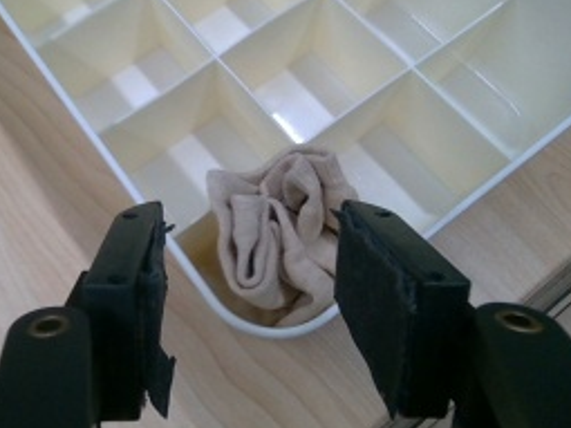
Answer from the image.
Question: I'm trying to tell which is farther from the camera, the sock @ [285, 231] or the spot at [12, 408].
Answer: the sock @ [285, 231]

Question: For my depth test, please say which of the spot at [478, 234] and the spot at [269, 301] is the farther object.
Answer: the spot at [478, 234]

Question: What distance separates the spot at [536, 256] from the camera?
Answer: 9.8in

Question: Find the distance between the spot at [281, 397] and the camera.
Answer: 8.6in

